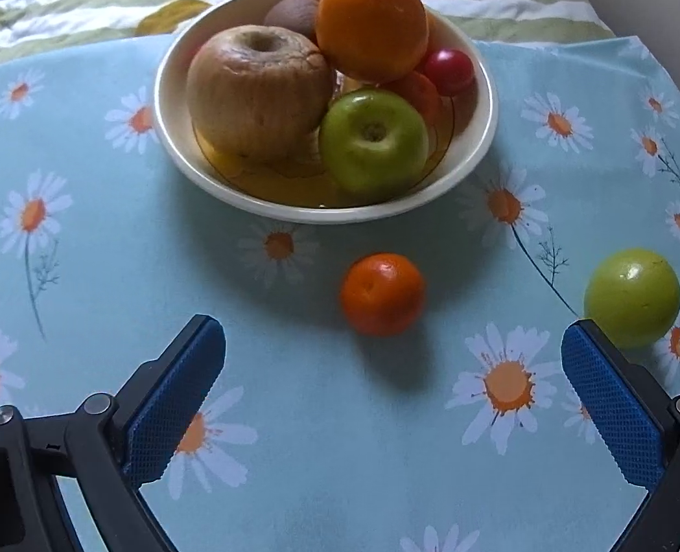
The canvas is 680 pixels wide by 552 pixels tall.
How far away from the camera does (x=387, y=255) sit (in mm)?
169

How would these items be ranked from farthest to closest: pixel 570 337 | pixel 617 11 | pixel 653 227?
pixel 617 11
pixel 653 227
pixel 570 337

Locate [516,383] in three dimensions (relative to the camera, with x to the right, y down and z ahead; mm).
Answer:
(84, 56, 178)

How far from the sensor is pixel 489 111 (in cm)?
19.3

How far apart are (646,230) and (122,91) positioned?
0.377m

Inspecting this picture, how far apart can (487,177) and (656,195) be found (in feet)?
0.492

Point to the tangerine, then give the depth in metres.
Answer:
[382, 294], 0.160 metres

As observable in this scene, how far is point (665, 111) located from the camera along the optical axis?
26.7 centimetres

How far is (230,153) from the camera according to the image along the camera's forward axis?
178mm

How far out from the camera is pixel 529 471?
0.533 ft

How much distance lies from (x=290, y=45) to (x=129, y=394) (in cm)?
15.9

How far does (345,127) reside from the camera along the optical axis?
0.160 m

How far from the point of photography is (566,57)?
0.276 meters

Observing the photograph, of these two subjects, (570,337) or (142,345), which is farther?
(142,345)

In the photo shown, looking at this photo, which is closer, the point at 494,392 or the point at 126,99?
the point at 494,392

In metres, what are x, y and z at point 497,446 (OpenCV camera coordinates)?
(0.070, 0.084, 0.167)

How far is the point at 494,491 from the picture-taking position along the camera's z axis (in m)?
0.159

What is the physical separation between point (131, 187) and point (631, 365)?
0.775 feet
